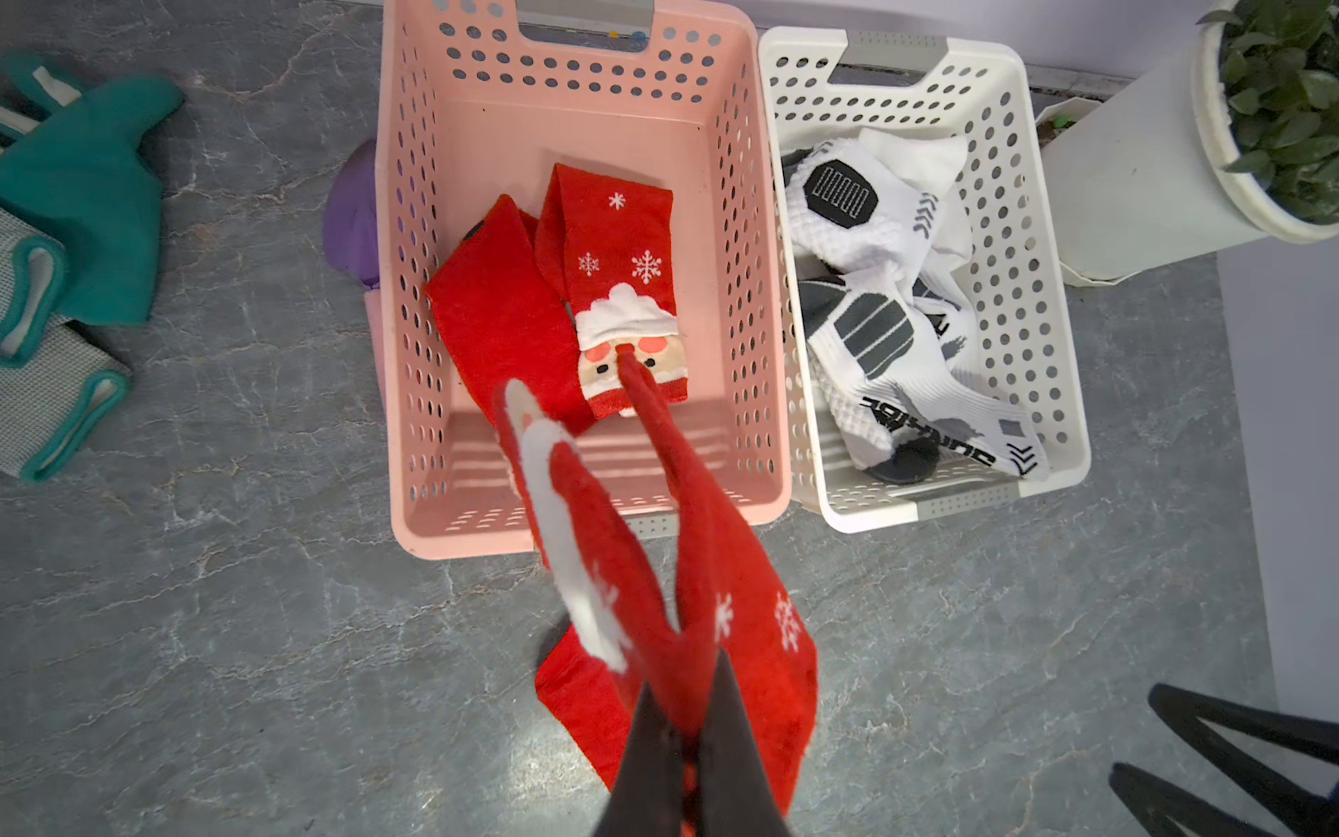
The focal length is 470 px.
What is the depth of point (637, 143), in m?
0.355
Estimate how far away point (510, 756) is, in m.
0.305
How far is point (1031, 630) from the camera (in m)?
0.398
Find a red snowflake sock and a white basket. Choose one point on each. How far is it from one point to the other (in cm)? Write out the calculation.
Red snowflake sock: pixel (602, 239), depth ~ 32.1 cm
White basket: pixel (969, 97), depth ~ 36.3 cm
Offset across the image ~ 30.2 cm
Depth offset = 36.3 - 32.1 = 4.2 cm
Distance = sqrt(offset across the image**2 + depth offset**2) = sqrt(30.2**2 + 4.2**2) = 30.5 cm
